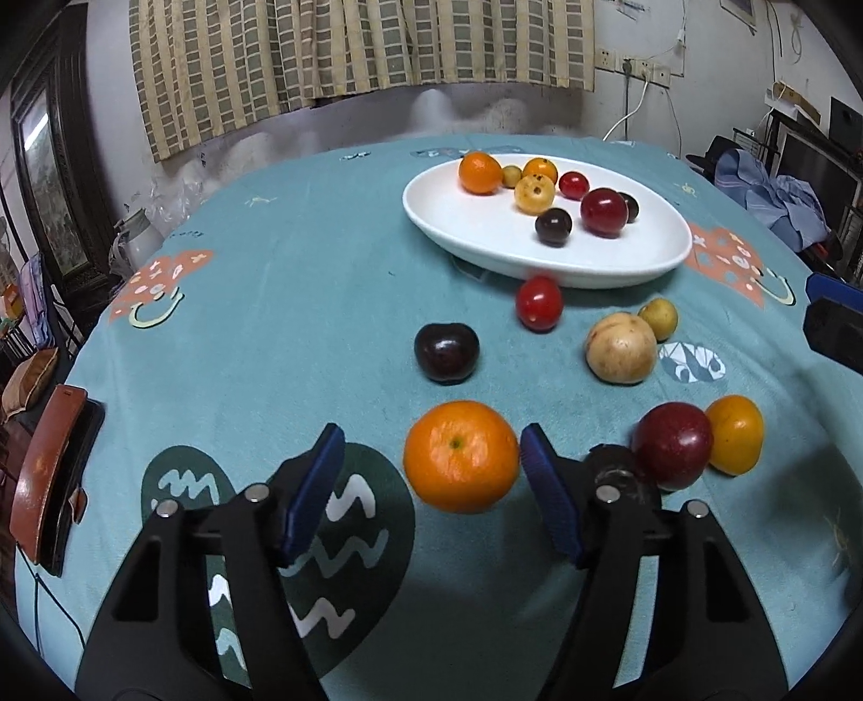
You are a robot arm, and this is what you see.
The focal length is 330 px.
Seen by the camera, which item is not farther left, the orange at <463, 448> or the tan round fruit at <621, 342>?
The tan round fruit
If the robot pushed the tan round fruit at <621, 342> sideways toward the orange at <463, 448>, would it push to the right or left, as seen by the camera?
Left
